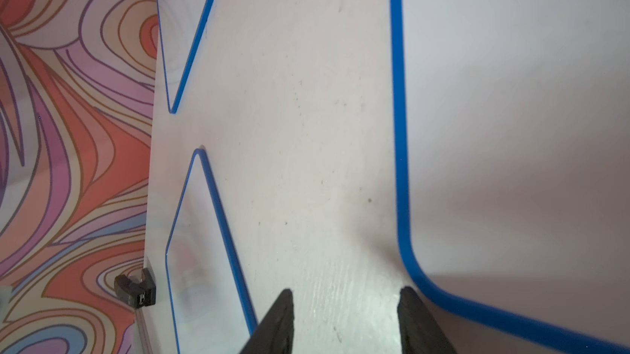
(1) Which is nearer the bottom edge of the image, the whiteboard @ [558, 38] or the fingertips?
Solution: the fingertips
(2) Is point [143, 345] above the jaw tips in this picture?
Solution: no
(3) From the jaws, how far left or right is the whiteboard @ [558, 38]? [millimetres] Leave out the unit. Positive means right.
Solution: +59
